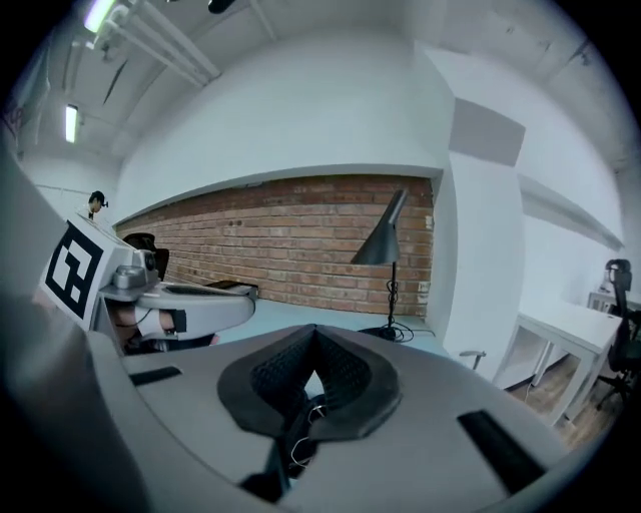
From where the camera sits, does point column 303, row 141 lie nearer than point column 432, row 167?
no
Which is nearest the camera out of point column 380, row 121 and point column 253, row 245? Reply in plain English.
Point column 380, row 121 is closer.
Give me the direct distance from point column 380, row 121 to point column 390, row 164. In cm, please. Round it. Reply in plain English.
Around 23 centimeters.
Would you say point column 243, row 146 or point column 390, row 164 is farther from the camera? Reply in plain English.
Point column 243, row 146 is further.
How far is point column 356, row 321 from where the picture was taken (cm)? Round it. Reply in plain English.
62 centimeters or so.
